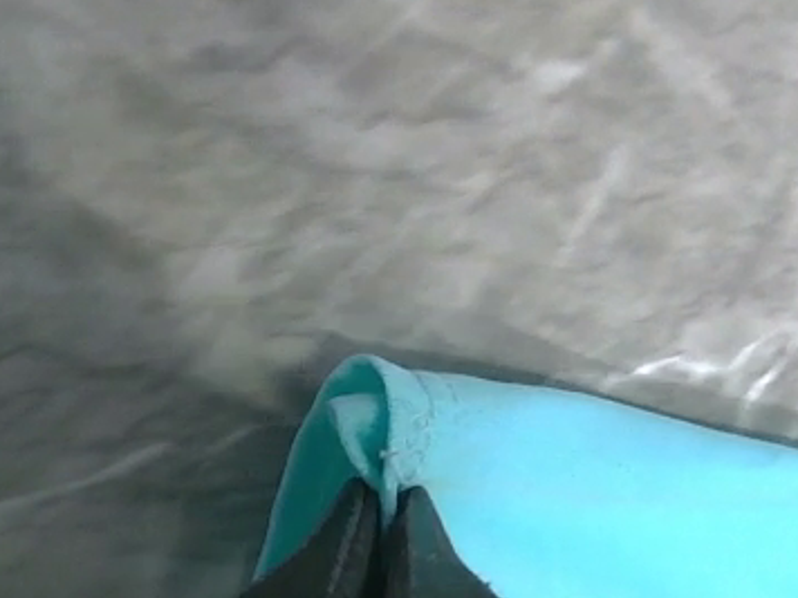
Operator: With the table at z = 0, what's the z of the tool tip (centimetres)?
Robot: 2cm
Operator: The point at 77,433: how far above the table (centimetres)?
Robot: 0cm
